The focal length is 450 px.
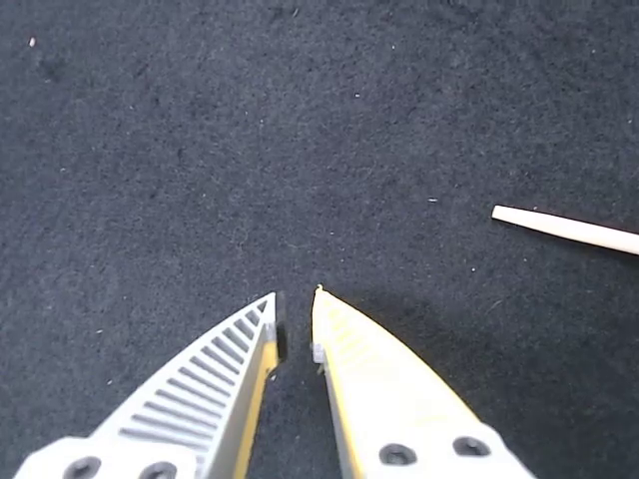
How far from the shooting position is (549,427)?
134 mm

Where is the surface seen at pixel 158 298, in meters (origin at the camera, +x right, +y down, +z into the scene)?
(-0.048, 0.021, 0.146)

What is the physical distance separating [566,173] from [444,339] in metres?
0.065

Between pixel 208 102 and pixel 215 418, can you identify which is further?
pixel 208 102

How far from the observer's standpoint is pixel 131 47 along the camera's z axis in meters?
0.157

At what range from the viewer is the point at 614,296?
13.7 centimetres

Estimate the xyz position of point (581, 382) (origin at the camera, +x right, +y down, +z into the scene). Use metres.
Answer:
(0.081, 0.044, 0.135)

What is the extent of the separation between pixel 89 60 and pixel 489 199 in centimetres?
14.2

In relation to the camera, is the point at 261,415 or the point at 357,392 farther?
the point at 261,415

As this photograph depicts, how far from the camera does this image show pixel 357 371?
96mm

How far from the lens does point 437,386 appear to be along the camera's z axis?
91mm

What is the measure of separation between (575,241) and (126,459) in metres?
0.134

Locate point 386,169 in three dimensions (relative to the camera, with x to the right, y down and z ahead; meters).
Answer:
(0.025, -0.021, 0.147)

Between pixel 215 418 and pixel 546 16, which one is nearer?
pixel 215 418

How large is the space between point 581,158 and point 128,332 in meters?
0.154

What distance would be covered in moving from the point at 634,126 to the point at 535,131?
3.1 cm

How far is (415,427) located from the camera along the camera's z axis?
0.262 ft

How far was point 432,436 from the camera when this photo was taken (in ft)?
0.246

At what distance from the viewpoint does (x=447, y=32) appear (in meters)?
0.152

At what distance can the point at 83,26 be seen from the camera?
6.28 inches

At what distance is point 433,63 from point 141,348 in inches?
5.22
